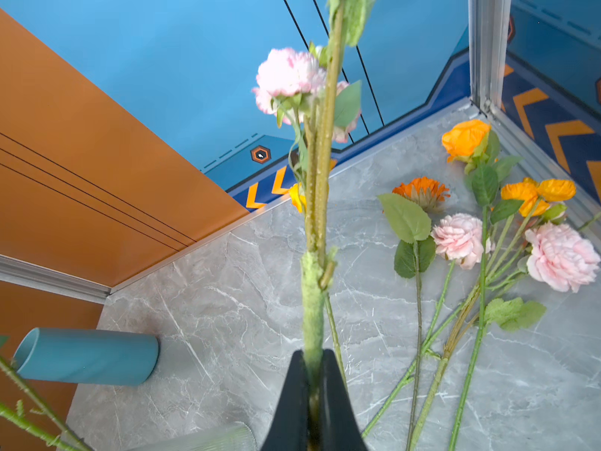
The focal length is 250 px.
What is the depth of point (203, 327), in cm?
55.3
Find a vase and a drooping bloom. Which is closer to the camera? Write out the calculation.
Vase: pixel (79, 356), depth ≈ 46.0 cm
Drooping bloom: pixel (562, 264), depth ≈ 27.5 cm
Compare the depths: 27.5 < 46.0
Closer to the camera: drooping bloom
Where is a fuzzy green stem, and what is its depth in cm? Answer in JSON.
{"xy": [485, 215], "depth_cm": 34.7}
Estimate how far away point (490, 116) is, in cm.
47.7
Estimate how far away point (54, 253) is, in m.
0.70
